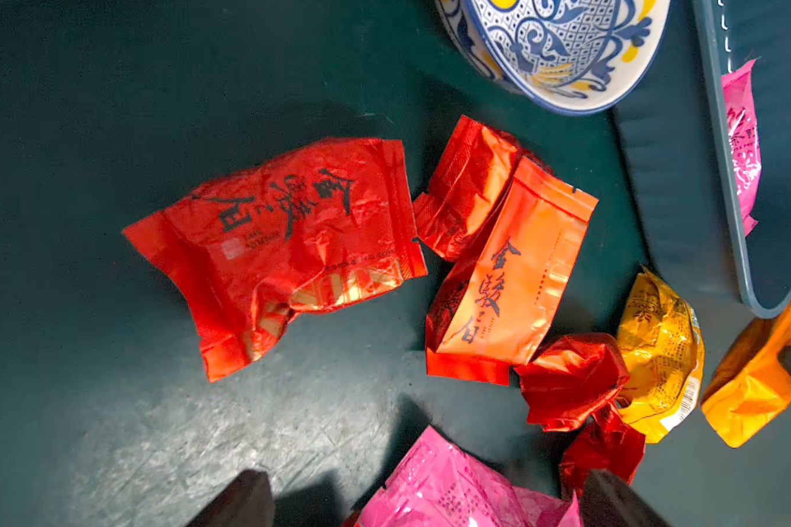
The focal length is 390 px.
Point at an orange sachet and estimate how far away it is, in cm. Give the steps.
Position in the image: (498, 297)
Endpoints: (453, 376), (569, 185)
Size in pixels = √((569 − 453)² + (376 − 185)²) = 223 px
Real size ≈ 9.8 cm
Depth = focal length × real size ÷ size in pixels = 390 × 9.8 ÷ 223 = 17.1 cm
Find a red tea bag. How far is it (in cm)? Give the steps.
Position in the image: (295, 236)
Endpoints: (184, 296), (407, 182)
Size in pixels = √((407 − 184)² + (296 − 182)²) = 250 px
Real size ≈ 8.3 cm
Depth = focal length × real size ÷ size in pixels = 390 × 8.3 ÷ 250 = 12.9 cm
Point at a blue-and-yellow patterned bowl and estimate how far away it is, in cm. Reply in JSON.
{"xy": [553, 4], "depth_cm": 18.8}
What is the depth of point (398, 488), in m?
0.184
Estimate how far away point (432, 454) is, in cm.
18.3
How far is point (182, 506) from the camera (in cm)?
14.5
